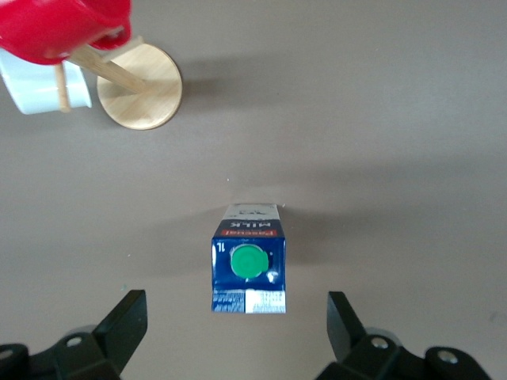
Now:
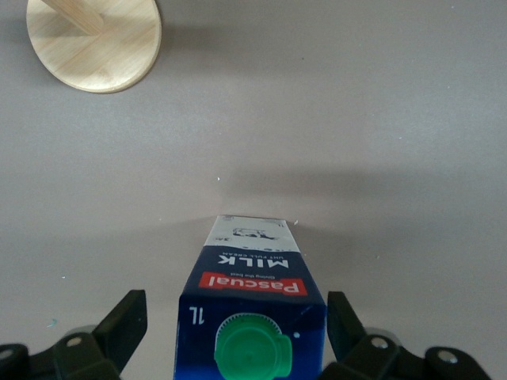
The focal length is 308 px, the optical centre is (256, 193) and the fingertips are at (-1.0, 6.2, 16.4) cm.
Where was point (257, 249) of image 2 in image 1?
[253, 219]
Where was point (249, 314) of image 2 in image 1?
[247, 244]
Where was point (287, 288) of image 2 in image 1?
[267, 233]
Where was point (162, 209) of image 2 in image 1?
[191, 203]
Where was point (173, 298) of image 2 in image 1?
[204, 265]
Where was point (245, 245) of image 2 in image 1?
[246, 217]
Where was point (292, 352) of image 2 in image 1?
[268, 260]
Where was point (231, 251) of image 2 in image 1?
[238, 221]
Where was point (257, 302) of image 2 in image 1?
[250, 238]
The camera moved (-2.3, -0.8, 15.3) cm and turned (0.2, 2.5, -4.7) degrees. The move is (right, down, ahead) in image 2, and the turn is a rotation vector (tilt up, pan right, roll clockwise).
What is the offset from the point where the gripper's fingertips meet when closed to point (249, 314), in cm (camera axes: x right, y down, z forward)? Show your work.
Same point in image 1: (247, 244)
Lens distortion: small
Without the rotation = (247, 244) rotated by (-0.2, -2.5, 4.7) degrees = (229, 244)
Parallax in y = 244 - 314 = -70 px
Pixels from centre = 244 - 193 = 51 px
Depth = (focal length * move down - pixels from centre * move ahead) / parallax = (308 * (-0.8) - 51 * 15.3) / (-70) = (-246.4 - 780.3) / (-70) = -1026.7 / (-70) = 14.7 cm
Right of the camera = (x - centre x) * depth / focal length = (249 - 256) * 14.7 / 308 = -0.3 cm
Down from the camera = (y - centre y) * depth / focal length = (314 - 193) * 14.7 / 308 = 5.8 cm
From the fingertips = (right, down, depth) - fingertips = (-0.3, 5.8, 14.7) - (-1.0, 6.2, 16.4) = (0.7, -0.4, -1.7) cm
Between the fingers? yes
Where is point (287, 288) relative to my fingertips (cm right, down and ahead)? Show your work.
Same point in image 1: (267, 233)
Lens distortion: small
Without the rotation = (267, 233) rotated by (-0.2, -2.5, 4.7) degrees = (250, 234)
Parallax in y = 234 - 288 = -54 px
Pixels from centre = 234 - 193 = 41 px
Depth = (focal length * move down - pixels from centre * move ahead) / parallax = (308 * (-0.8) - 41 * 15.3) / (-54) = (-246.4 - 627.3) / (-54) = -873.7 / (-54) = 16.2 cm
Right of the camera = (x - centre x) * depth / focal length = (287 - 256) * 16.2 / 308 = 1.6 cm
Down from the camera = (y - centre y) * depth / focal length = (288 - 193) * 16.2 / 308 = 5.0 cm
From the fingertips = (right, down, depth) - fingertips = (1.6, 5.0, 16.2) - (-1.0, 6.2, 16.4) = (2.6, -1.2, -0.2) cm
Between the fingers? maybe
